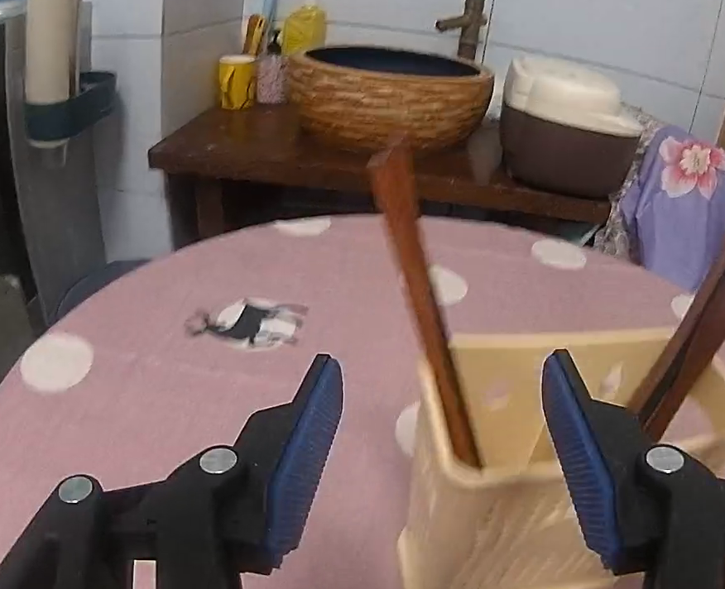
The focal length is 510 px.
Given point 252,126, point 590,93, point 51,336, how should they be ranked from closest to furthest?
point 51,336
point 590,93
point 252,126

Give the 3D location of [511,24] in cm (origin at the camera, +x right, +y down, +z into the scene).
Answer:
(33.1, -62.1, 101.4)

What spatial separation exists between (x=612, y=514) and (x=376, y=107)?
76.0cm

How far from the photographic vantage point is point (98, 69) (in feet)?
2.573

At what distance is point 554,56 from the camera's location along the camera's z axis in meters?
1.042

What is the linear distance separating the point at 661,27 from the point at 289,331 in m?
1.150

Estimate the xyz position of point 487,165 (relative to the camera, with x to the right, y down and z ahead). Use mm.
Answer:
(212, -220, 832)

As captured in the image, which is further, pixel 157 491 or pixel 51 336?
pixel 51 336

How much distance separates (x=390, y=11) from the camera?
1.032 meters

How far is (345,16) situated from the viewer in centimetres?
104.8

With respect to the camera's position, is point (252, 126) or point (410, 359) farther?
point (252, 126)

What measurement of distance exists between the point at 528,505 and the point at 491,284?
38.2 centimetres

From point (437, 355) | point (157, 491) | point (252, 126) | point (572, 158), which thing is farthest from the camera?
point (252, 126)

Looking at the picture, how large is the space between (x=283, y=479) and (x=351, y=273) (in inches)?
17.75

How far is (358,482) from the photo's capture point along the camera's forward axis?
12.71 inches

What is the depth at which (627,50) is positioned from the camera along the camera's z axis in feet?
3.286

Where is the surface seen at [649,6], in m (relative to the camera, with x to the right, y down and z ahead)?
(0.671, -0.685, 0.927)

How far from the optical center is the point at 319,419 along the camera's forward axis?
10.6cm

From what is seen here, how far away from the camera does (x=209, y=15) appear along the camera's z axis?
2.946ft

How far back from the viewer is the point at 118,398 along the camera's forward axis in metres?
0.359

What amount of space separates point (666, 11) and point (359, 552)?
1284 mm

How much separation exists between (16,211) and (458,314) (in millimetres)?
700

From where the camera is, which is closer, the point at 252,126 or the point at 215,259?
the point at 215,259
